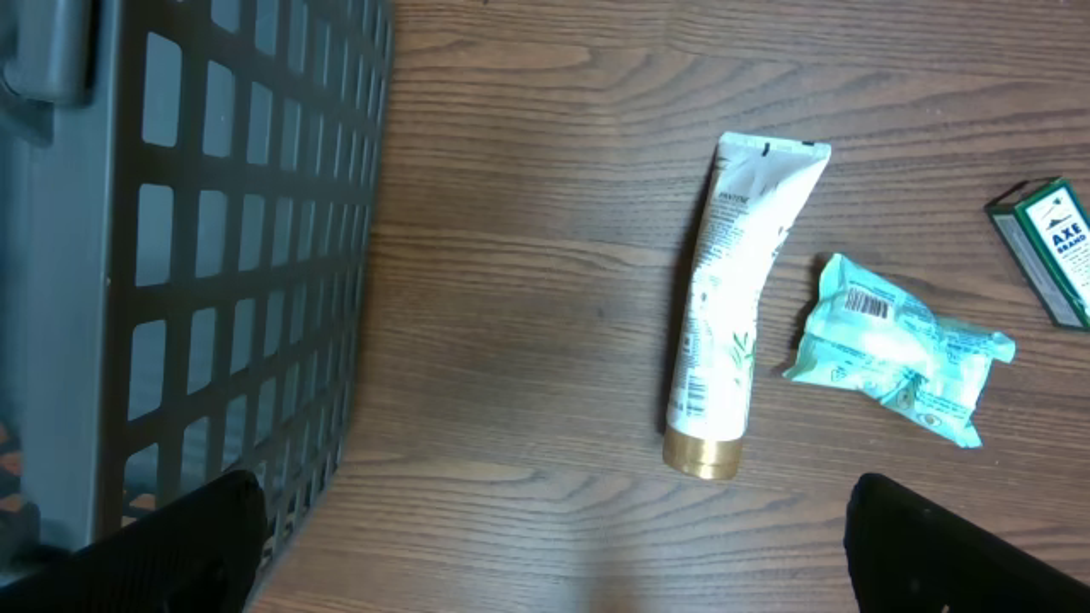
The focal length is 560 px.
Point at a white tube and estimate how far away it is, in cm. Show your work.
Location: (767, 172)
Opposite edges: (679, 468), (776, 140)
Size in the image = sqrt((776 - 679)^2 + (468 - 140)^2) = 342 px
Physical size ≈ 20.2 cm
Depth = focal length * physical size / size in the image = 560 * 20.2 / 342 = 33.1 cm
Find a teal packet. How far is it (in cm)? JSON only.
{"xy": [891, 351], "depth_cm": 32.2}
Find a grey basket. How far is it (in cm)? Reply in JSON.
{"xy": [188, 194], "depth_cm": 15.2}
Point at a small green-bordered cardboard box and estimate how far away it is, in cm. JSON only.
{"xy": [1039, 215], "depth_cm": 32.0}
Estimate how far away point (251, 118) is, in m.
0.182
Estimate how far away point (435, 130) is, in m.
0.361
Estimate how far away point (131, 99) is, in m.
0.124
